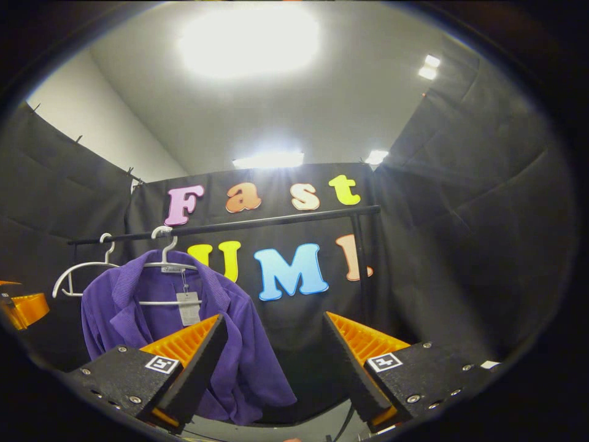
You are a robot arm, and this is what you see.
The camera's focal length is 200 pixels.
point <434, 167> depth value:
66 cm
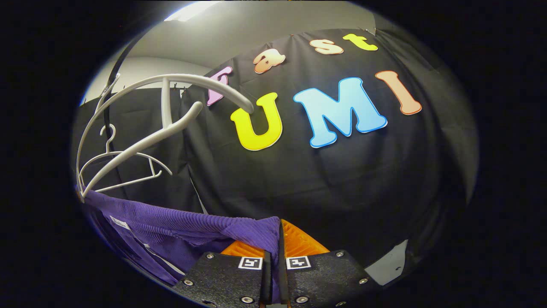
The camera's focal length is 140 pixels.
point <308, 222> depth value:
56 cm
